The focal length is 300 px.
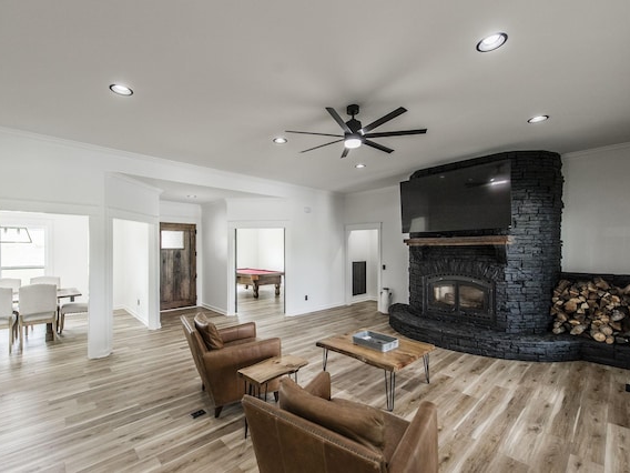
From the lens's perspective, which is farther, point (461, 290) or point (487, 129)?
point (461, 290)

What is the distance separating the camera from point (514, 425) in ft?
9.01

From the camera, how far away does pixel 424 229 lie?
17.4ft

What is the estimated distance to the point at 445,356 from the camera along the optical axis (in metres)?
4.42

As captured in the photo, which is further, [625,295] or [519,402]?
[625,295]

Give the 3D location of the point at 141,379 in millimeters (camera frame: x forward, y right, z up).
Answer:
(3585, -2106, -1723)

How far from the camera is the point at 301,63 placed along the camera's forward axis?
228 centimetres

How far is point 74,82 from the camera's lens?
8.13ft

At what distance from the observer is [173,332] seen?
5.50 metres

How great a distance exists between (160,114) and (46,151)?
1901 millimetres

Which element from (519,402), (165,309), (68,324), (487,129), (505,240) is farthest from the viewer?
(165,309)

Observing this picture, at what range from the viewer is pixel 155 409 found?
294 centimetres

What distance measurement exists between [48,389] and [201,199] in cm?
433

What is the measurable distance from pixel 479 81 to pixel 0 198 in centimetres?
522

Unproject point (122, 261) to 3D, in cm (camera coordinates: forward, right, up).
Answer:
(724, -473, -61)

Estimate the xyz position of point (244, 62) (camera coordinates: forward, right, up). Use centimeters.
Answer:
(225, -53, 130)

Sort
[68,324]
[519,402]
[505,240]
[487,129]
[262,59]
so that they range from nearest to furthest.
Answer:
[262,59]
[519,402]
[487,129]
[505,240]
[68,324]

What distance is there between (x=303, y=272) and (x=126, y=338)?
370cm

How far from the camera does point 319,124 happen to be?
11.4 ft

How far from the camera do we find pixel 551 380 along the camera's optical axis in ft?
12.0

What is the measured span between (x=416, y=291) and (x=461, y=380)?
2174 mm

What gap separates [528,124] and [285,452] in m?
4.11

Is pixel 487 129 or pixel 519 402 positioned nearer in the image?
pixel 519 402
